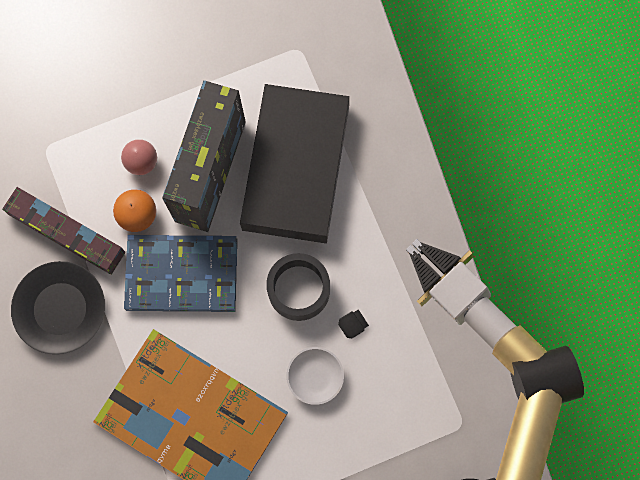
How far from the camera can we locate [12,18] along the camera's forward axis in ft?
6.557

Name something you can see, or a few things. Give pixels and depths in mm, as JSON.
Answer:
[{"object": "plug", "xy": [353, 324], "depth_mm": 1867}]

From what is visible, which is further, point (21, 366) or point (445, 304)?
point (21, 366)

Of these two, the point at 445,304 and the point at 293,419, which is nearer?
the point at 445,304

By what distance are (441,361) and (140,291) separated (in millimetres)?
478

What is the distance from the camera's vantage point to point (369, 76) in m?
1.968

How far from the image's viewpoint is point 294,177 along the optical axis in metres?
1.876

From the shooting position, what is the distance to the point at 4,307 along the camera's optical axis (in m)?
1.888

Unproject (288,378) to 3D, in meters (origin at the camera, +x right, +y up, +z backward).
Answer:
(-0.048, -0.211, -1.836)

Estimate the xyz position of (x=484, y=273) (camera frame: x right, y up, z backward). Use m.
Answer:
(0.355, -0.072, -2.605)

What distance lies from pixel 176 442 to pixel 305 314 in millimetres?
275

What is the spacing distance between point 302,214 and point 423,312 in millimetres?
243

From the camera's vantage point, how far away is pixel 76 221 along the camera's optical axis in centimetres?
187.8

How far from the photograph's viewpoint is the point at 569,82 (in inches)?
106.33

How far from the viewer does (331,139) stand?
6.200 ft

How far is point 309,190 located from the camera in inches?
73.68

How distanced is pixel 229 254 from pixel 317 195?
0.543 feet
